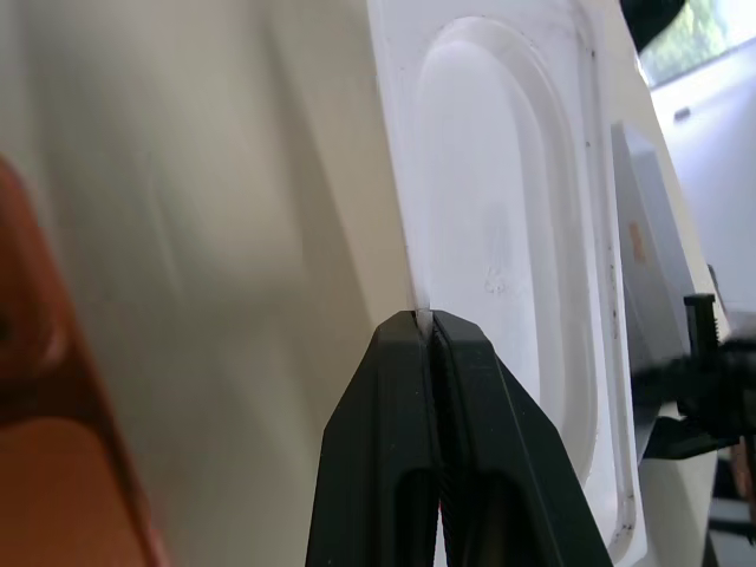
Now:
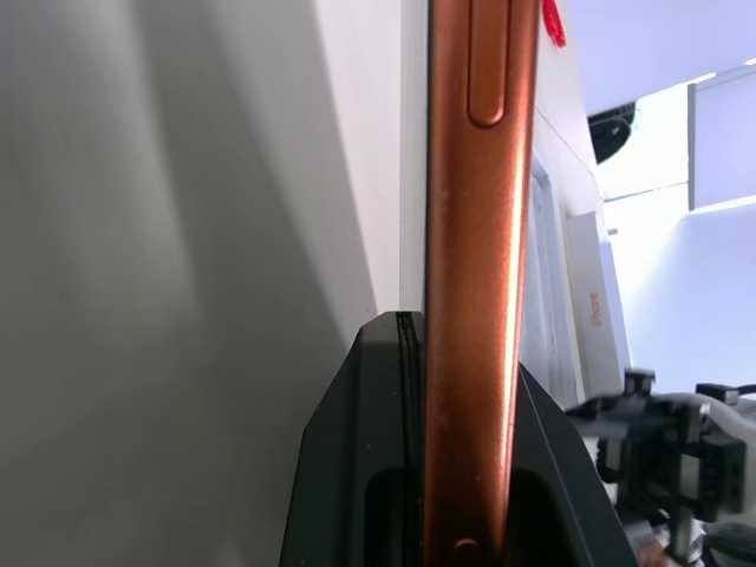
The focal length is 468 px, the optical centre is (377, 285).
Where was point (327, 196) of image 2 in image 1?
[132, 263]
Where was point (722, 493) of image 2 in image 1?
out of view
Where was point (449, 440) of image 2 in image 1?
moved
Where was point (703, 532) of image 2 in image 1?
out of view
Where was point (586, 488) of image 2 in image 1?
on the gripper
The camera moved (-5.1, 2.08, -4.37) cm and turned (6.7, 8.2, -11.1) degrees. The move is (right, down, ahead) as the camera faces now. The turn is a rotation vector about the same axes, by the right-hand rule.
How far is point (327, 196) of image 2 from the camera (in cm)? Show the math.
In image 1: (132, 263)
Lens distortion: small
Corrected for the turn = (132, 263) rotated by (-6.7, -8.2, 11.1) degrees = (45, 260)
Shift in x = 45 - 327 = -282 px
Pixels from centre = 45 - 377 = -332 px
Depth = (focal length * move right - pixels from centre * move ahead) / shift = (468 * (-5.1) - (-332) * (-4.37)) / (-282) = (-2386.8 - 1450.84) / (-282) = -3837.64 / (-282) = 13.6 cm
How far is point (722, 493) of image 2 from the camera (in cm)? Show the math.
In image 1: out of view, so can't triangulate
Depth by eye ≈ 20.0 cm
